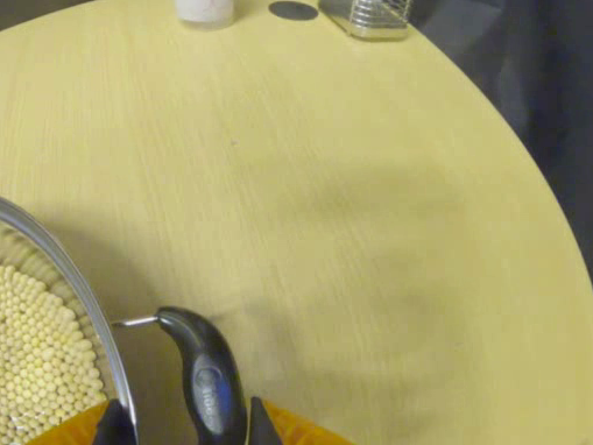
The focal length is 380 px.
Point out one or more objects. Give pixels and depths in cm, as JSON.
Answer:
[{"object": "yellow table", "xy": [325, 178], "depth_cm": 23.7}]

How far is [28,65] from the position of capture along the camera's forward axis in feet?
0.903

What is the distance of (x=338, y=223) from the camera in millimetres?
223

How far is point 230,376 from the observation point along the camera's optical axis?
0.122 m

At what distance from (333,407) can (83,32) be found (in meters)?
0.443

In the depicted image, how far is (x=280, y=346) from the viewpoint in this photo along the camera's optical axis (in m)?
0.182

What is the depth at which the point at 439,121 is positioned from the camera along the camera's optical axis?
0.934 feet

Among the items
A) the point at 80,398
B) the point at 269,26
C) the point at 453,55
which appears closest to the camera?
the point at 80,398

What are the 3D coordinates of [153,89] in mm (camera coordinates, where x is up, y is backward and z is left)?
(123, -263, 105)

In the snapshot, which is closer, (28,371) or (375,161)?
(28,371)

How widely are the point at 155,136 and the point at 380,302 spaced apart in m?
0.188

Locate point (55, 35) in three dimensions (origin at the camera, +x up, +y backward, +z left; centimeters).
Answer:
(25.3, -30.6, 24.5)

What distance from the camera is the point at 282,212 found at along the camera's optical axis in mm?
220

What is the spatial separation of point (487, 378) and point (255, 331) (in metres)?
0.149

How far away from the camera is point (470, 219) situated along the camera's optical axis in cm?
24.1

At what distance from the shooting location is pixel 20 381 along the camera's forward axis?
0.465 feet

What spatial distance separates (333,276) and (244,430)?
0.356 ft

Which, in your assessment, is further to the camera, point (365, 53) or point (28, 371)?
point (365, 53)
